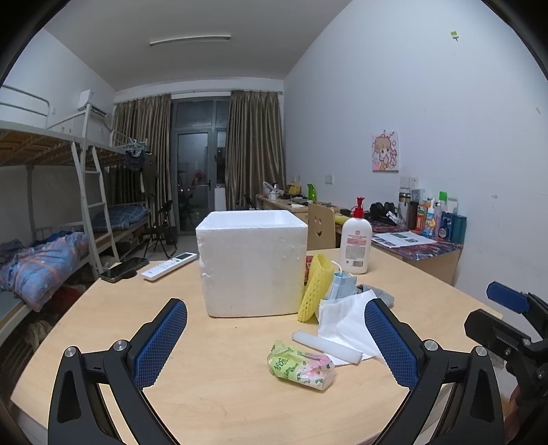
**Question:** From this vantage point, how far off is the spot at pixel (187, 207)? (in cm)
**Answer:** 365

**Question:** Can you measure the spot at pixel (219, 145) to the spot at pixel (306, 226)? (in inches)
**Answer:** 149

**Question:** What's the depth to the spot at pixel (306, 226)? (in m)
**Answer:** 0.32

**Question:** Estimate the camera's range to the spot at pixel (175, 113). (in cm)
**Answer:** 312

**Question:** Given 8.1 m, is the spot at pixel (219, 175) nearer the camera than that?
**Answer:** Yes

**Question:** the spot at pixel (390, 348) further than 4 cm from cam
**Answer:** Yes

